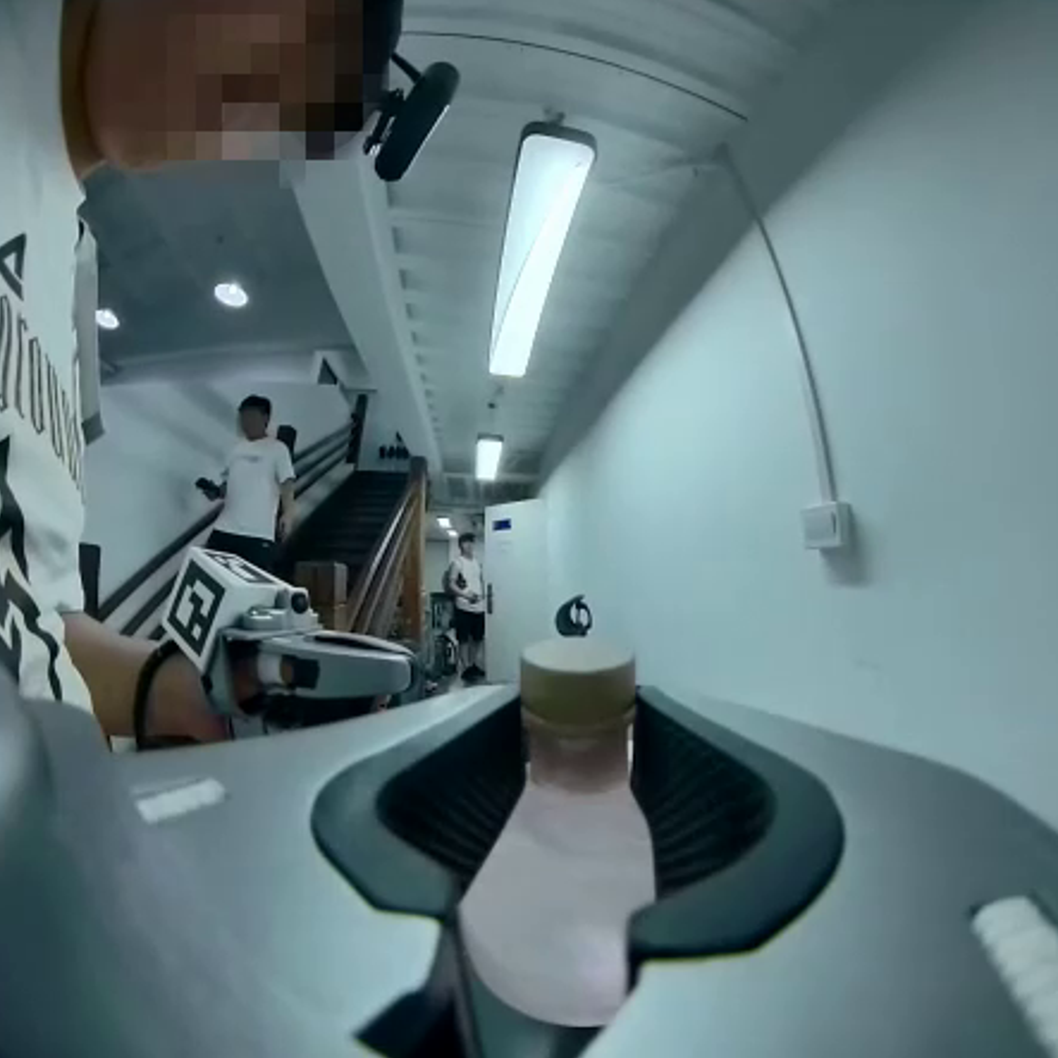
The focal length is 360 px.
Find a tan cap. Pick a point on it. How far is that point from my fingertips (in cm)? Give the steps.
Where the fingertips would meet: pixel (560, 685), depth ≈ 10.7 cm
Tan cap: pixel (579, 681), depth ≈ 8.7 cm
Ahead = object depth - fingertip depth = 8.7 - 10.7 = -2.0 cm
Right of the fingertips ≈ 0.6 cm
Down from the fingertips ≈ -1.1 cm
Total distance = sqrt(ahead^2 + right^2 + down^2) = sqrt((-2.0)^2 + 0.6^2 + (-1.1)^2) = 2.4 cm
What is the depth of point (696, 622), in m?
1.133
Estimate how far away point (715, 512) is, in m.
1.070
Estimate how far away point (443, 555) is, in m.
4.702
